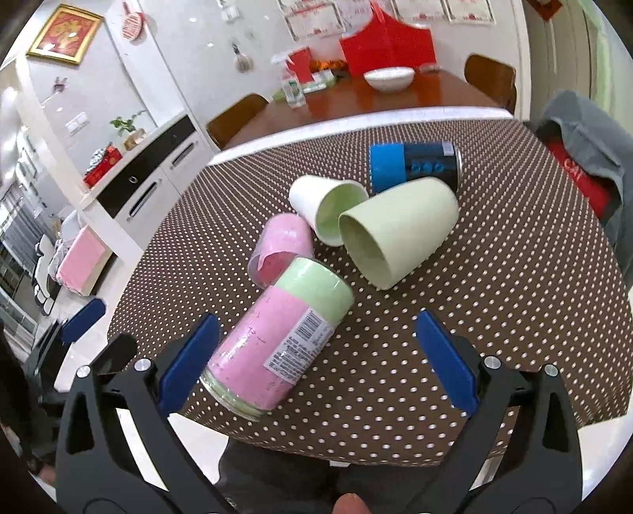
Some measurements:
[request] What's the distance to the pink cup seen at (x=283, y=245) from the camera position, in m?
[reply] 0.226 m.
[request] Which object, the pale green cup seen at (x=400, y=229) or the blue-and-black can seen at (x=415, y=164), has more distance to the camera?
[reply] The blue-and-black can.
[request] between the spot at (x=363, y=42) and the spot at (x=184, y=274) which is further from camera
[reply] The spot at (x=363, y=42).
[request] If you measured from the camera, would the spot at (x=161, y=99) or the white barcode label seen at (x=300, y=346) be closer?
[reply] The white barcode label seen at (x=300, y=346).
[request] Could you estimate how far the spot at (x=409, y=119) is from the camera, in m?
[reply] 0.448 m.
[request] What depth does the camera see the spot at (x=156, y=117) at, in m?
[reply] 1.315 m.
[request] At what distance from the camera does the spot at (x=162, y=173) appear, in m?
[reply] 1.151 m.
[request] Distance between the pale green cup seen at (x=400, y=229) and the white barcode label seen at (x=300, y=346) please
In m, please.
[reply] 0.115 m.
